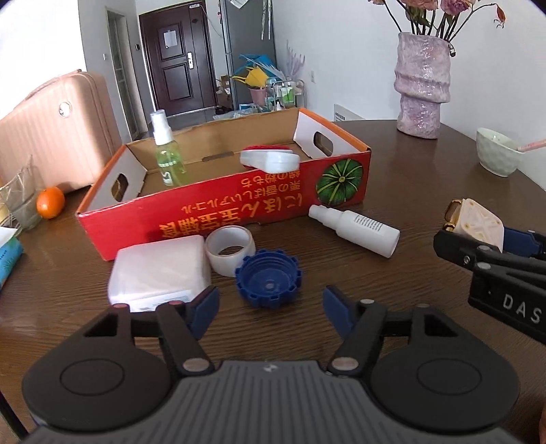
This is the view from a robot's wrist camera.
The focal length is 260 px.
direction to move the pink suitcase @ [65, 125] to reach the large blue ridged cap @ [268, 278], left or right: right
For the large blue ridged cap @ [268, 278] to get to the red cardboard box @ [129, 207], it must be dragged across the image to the left.
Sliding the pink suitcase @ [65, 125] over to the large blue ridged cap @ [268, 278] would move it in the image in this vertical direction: down.
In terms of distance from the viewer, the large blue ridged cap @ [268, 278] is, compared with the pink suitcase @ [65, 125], closer.
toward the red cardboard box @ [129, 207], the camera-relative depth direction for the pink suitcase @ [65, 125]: closer
